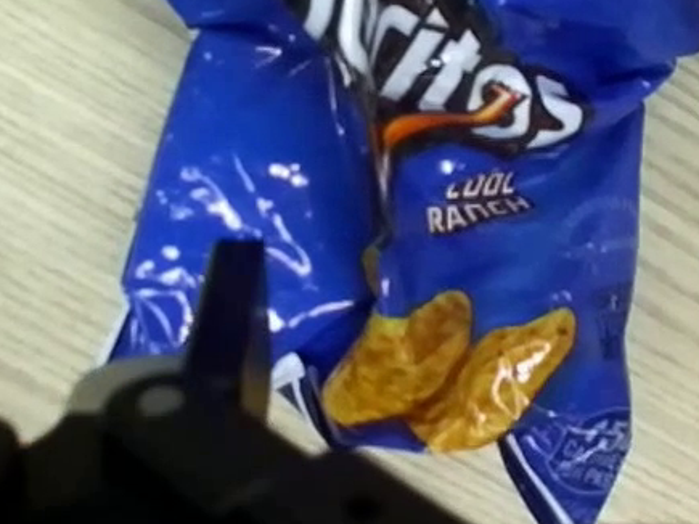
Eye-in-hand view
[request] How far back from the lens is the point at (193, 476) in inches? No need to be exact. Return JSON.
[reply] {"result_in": 4}
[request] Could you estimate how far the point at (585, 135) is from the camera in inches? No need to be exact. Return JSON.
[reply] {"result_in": 9}
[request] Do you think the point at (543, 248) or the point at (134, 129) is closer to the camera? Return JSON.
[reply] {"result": "point at (543, 248)"}
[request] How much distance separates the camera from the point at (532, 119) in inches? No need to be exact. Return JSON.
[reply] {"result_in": 8}
